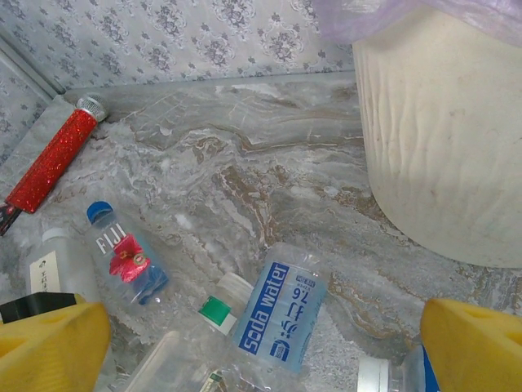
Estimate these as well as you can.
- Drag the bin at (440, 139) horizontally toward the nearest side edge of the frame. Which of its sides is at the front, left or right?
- right
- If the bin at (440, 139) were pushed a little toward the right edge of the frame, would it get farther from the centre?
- yes
